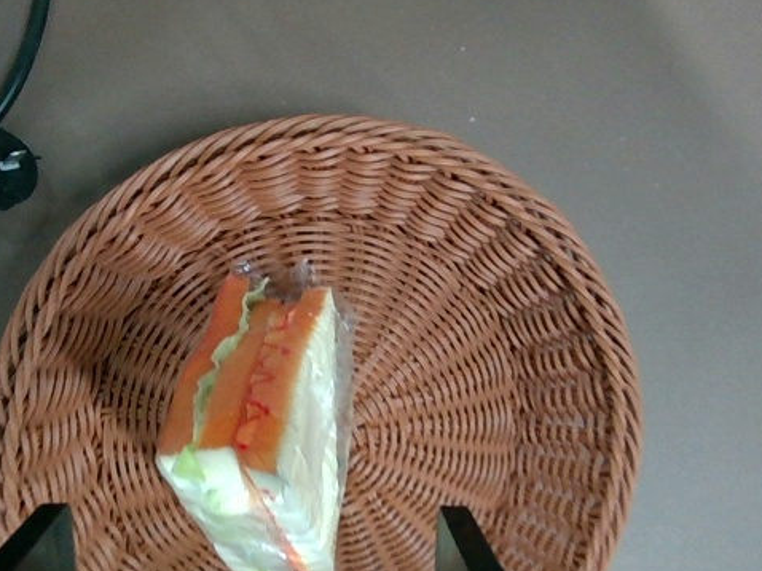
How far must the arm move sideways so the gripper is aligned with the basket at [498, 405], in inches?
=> 4.4 in to the right
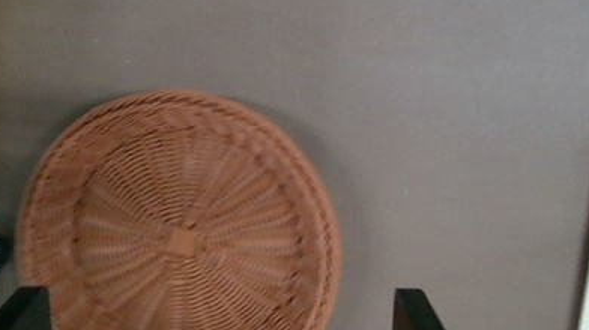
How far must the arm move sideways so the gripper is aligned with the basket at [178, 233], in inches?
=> 2.9 in to the left
